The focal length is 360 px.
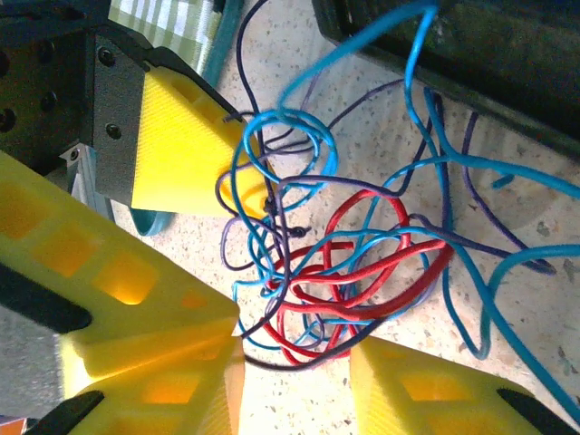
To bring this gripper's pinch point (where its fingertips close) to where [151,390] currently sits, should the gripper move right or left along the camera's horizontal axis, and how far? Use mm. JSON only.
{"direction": "left", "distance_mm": 29}

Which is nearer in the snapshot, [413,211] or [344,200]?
[413,211]

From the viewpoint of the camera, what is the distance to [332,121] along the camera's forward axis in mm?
161

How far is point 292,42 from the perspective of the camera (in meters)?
0.190

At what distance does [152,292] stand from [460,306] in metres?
0.091

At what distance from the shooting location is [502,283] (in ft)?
0.337

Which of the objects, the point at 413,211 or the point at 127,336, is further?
the point at 413,211

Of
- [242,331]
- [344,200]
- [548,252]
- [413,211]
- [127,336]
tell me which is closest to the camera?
[127,336]

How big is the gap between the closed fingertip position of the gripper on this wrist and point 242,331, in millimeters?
113

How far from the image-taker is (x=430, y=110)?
0.120 metres

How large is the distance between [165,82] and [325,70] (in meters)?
0.081

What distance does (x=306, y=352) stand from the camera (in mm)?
153

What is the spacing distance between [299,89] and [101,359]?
15.5 cm

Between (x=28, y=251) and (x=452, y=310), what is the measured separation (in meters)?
0.113

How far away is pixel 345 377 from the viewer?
14.4 centimetres

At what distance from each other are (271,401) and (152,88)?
15.2 cm

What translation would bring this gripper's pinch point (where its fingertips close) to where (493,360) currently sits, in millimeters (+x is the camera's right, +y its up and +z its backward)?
(58, -6, -10)

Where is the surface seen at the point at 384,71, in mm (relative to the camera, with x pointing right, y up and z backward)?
(37, 60, -142)

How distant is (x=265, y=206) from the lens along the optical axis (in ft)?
0.434

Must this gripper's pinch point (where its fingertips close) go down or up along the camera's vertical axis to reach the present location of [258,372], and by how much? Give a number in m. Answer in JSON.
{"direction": "down", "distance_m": 0.045}

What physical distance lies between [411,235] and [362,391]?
0.063m

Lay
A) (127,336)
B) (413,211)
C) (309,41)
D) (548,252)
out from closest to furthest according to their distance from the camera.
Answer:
(127,336) < (548,252) < (413,211) < (309,41)

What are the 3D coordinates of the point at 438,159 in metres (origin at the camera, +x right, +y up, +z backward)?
(0.049, 0.020, -0.117)

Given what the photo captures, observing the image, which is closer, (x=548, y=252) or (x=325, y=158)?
(x=548, y=252)

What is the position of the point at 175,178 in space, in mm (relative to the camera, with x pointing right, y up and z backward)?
(-44, 16, -134)

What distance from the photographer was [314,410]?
6.09 inches

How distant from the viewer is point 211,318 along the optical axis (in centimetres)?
7.9
